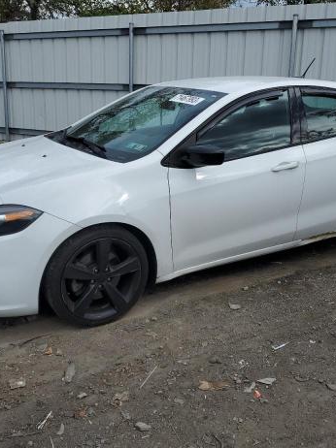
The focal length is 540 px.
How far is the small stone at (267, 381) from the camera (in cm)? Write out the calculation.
Endpoints: (256, 381), (275, 381)
Real size ~ 10.4 cm
Size in pixels = 275 - 256 = 19 px
Depth = focal length * real size / size in pixels = 540 * 10.4 / 19 = 295.6 cm
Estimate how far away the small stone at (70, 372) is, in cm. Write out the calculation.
Endpoints: (74, 362), (65, 382)
Real size ~ 12.4 cm
Size in pixels = sqrt((74 - 65)**2 + (382 - 362)**2) = 22 px
Depth = focal length * real size / size in pixels = 540 * 12.4 / 22 = 304.4 cm
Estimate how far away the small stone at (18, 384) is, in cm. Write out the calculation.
Endpoints: (9, 385), (26, 382)
Real size ~ 9.8 cm
Size in pixels = sqrt((26 - 9)**2 + (385 - 382)**2) = 17 px
Depth = focal length * real size / size in pixels = 540 * 9.8 / 17 = 311.3 cm
